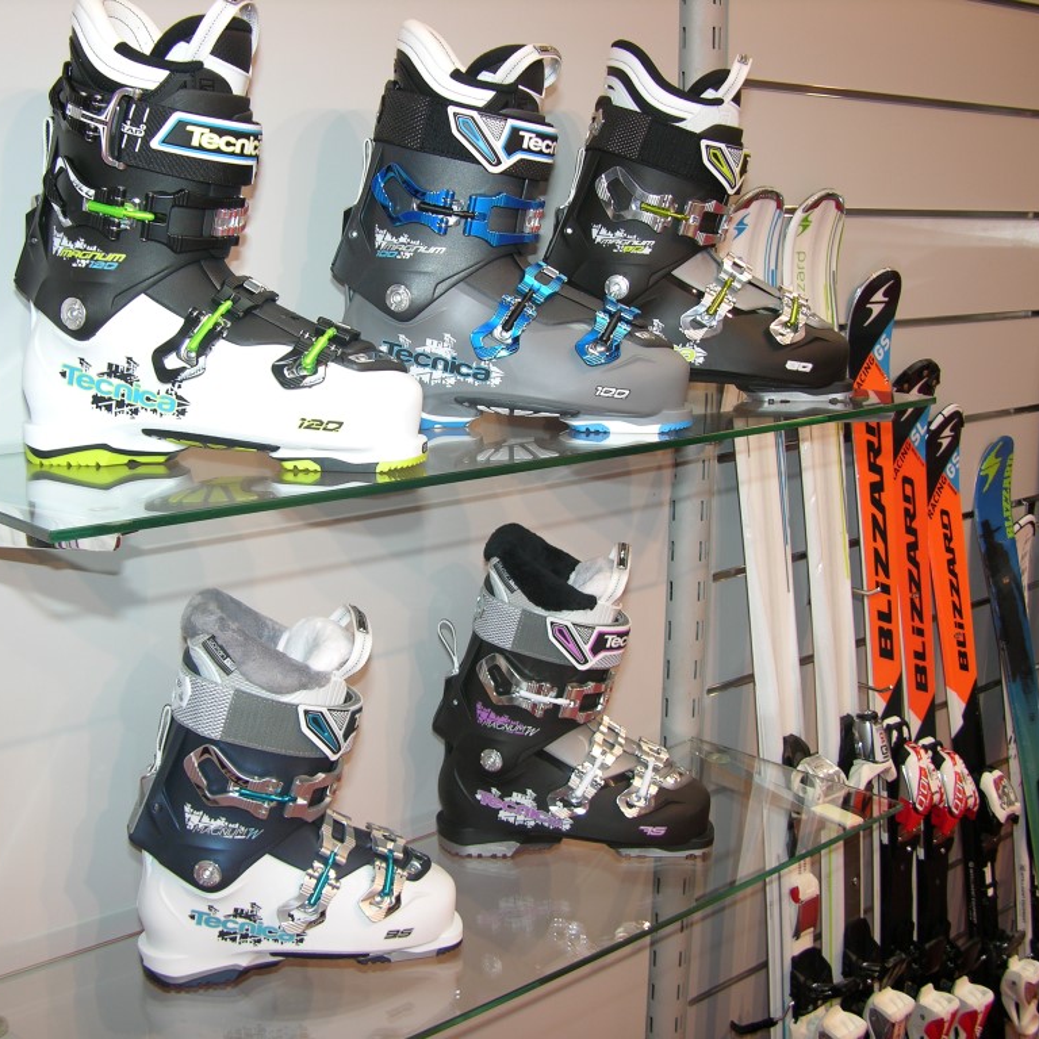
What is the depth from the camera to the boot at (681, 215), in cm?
135.8
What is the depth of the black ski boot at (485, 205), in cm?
119.9
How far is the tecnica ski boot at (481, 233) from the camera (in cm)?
119.9
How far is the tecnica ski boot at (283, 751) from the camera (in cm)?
118.5
